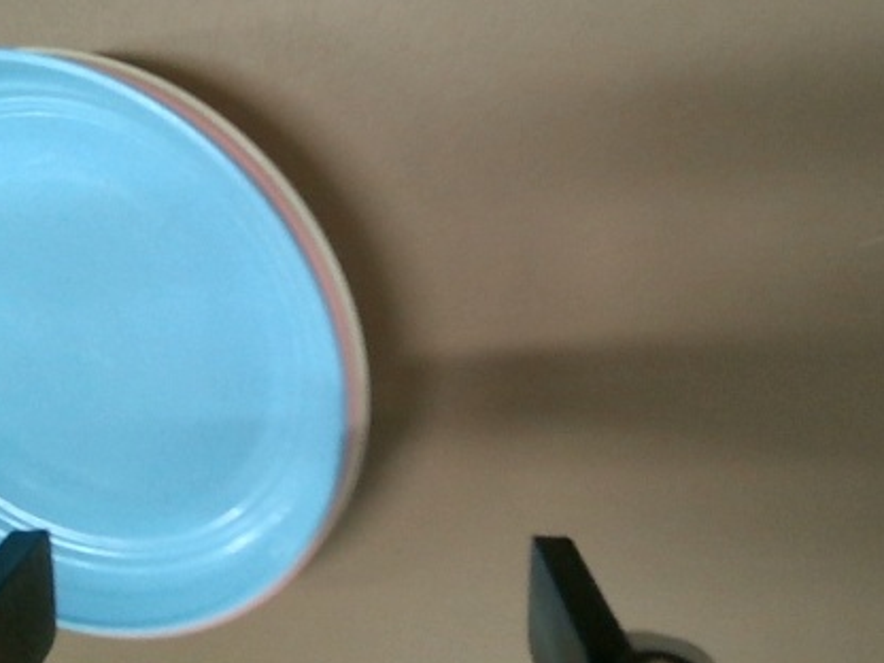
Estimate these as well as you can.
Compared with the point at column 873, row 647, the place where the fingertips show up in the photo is higher.
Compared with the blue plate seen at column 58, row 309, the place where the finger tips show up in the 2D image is lower.
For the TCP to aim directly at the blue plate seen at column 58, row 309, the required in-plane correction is 8.9 cm left and 2.9 cm up.
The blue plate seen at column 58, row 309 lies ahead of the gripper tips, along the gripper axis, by 12.1 cm.
